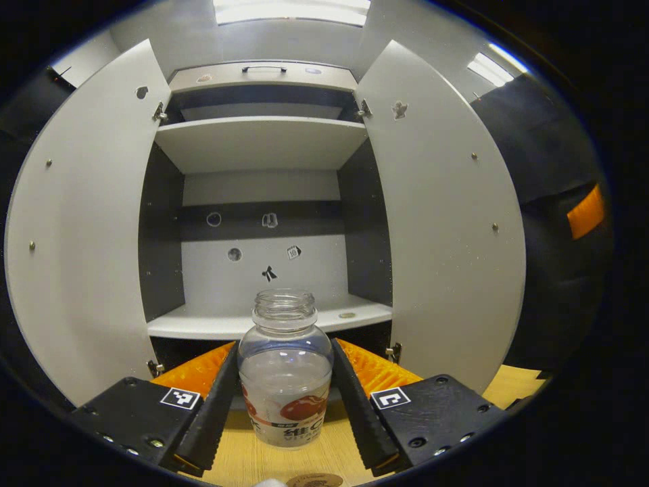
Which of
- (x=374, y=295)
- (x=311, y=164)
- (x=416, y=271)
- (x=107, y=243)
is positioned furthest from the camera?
(x=311, y=164)

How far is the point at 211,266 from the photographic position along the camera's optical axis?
0.530 metres

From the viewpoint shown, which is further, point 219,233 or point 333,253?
point 333,253

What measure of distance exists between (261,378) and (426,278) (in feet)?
0.933

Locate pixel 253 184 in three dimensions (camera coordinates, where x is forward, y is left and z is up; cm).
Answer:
(57.4, 19.6, 19.1)

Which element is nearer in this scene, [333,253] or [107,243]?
[107,243]

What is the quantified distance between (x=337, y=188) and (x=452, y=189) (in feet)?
1.471

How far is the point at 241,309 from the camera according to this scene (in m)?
0.465

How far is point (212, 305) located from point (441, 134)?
630mm

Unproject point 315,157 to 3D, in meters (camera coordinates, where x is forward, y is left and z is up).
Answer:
(0.547, 0.018, 0.262)

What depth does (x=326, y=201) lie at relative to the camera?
0.638m

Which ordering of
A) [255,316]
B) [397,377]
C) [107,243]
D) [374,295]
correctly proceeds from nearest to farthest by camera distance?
[397,377] → [255,316] → [107,243] → [374,295]

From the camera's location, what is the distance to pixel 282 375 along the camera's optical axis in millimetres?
93

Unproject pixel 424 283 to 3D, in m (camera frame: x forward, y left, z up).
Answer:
(0.306, -0.156, -0.067)

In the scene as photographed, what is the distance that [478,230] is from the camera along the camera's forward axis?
0.206 metres

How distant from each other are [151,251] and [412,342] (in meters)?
0.519

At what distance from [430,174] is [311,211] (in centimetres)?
39.6

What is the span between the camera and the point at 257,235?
0.572 m

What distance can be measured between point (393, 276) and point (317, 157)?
393 millimetres

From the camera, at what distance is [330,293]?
2.069 feet

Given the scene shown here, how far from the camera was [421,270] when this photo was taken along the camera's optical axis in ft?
1.034

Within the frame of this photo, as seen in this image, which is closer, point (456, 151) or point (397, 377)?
point (397, 377)

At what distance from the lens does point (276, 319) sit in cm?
10.5
